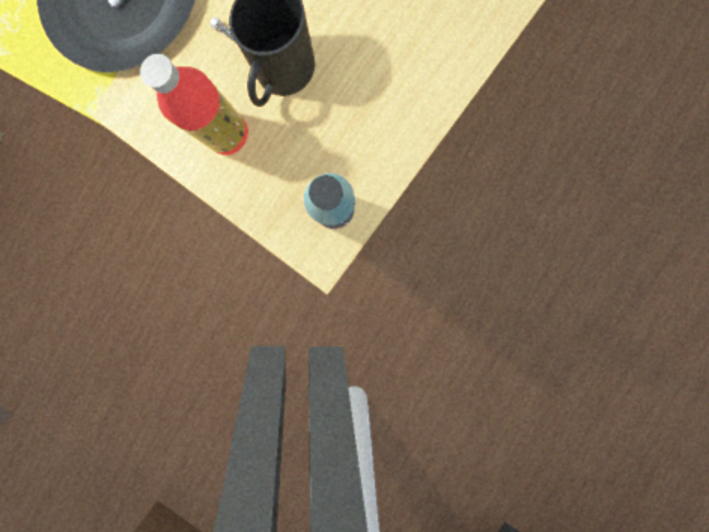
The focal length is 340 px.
Say which is more distant from the camera: the bolt near (222, 27) or the bottle near (328, 198). Answer in JSON.
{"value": "bolt"}
If you measured straight from the bottle near (328, 198) to the bolt near (222, 27) with a ruler, what would you get in cm? Answer in JSON.
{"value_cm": 33.0}
What's the camera's distance to the mug near (270, 29) in cm? Answer in JSON.
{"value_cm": 40.4}
